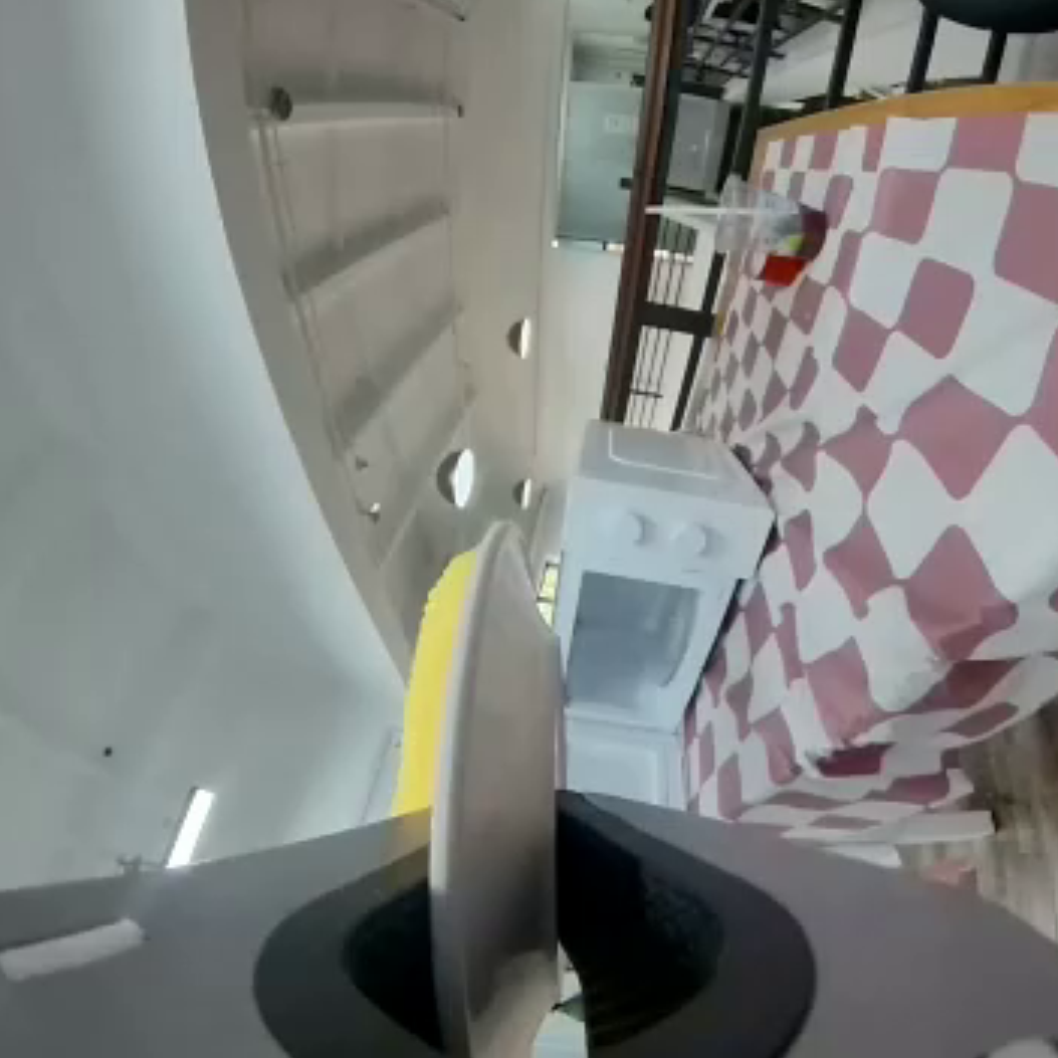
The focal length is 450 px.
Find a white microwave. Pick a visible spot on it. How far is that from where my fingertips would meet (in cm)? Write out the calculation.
Where the fingertips would meet: pixel (522, 773), depth ≈ 10.7 cm
White microwave: pixel (664, 522), depth ≈ 52.3 cm
Forward = object depth - fingertip depth = 52.3 - 10.7 = 41.6 cm
Right of the fingertips ≈ 14.1 cm
Down from the fingertips ≈ -9.7 cm
Distance = √(forward² + right² + down²) = √(41.6² + 14.1² + (-9.7)²) = 45.0 cm
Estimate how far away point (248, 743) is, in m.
2.844
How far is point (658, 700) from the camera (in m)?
0.768
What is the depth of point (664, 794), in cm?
65.2
